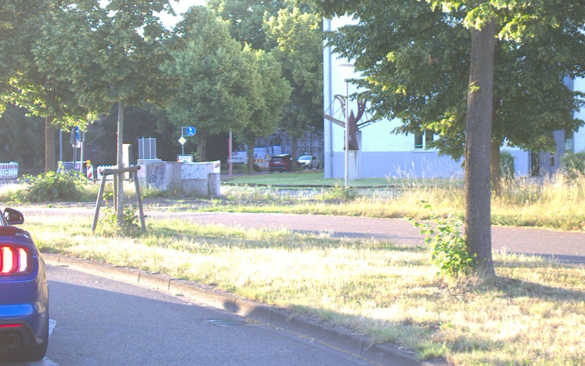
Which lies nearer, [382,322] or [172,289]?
[382,322]

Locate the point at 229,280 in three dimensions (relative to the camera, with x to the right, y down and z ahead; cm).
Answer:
(-68, 103, 1283)

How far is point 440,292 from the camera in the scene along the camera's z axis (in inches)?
459

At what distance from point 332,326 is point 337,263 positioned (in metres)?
4.56

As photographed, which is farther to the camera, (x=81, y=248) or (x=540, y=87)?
(x=540, y=87)

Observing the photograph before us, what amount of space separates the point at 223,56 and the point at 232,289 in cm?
6529

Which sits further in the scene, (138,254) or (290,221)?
(290,221)

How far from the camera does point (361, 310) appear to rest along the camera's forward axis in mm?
10211

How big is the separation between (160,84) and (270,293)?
9.88 m

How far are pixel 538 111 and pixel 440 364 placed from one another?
17537 millimetres

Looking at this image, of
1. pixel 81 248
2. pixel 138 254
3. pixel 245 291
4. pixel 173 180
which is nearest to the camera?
pixel 245 291

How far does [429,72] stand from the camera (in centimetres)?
2472

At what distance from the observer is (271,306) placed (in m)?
11.3

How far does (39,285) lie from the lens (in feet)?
25.5

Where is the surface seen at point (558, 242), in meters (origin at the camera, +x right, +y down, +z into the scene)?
(3.95, 0.88, 17.73)

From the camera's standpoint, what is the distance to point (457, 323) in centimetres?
935

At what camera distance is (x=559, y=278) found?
13.0 m

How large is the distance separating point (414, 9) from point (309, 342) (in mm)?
15673

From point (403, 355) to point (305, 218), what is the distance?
1556 cm

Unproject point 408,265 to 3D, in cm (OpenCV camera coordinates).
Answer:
(140, 98, 1434)

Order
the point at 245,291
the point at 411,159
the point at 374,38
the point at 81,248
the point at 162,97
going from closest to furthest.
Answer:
the point at 245,291 → the point at 81,248 → the point at 162,97 → the point at 374,38 → the point at 411,159

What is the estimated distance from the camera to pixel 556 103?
24759 mm

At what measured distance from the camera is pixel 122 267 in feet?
51.0
